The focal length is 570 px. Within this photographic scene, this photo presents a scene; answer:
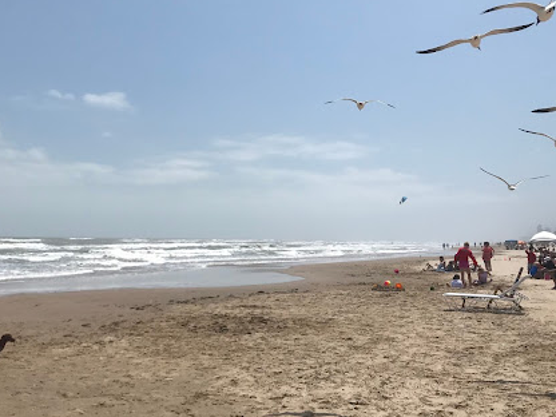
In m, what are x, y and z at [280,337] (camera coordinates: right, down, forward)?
(0.04, 2.14, 9.58)

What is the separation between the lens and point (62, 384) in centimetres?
682

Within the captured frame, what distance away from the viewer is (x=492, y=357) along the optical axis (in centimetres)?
761

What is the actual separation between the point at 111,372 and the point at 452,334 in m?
5.32

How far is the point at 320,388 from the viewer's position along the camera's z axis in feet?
20.9

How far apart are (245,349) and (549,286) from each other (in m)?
12.2

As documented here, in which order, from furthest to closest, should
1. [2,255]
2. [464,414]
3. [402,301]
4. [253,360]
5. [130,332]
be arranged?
[2,255] > [402,301] > [130,332] > [253,360] > [464,414]

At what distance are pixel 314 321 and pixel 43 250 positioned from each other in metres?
46.2

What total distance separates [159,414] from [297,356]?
2.81 m

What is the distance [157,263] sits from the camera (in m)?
35.8

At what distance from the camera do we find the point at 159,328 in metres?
10.8

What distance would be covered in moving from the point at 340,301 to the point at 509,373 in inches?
318

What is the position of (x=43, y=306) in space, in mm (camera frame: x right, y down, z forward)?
(-5725, 2404, 14401)

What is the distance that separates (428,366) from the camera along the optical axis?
23.7 ft

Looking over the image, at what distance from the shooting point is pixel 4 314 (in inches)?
515

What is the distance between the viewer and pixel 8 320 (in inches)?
483

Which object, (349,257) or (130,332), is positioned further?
(349,257)

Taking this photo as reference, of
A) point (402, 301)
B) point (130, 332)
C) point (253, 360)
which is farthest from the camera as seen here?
point (402, 301)

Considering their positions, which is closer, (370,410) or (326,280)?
(370,410)

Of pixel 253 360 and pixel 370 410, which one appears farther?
pixel 253 360

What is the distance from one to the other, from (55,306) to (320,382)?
32.1 ft

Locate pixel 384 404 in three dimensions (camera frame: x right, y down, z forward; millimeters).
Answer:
(1068, 1961, 5760)

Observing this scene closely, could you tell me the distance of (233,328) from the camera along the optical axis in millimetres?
10605
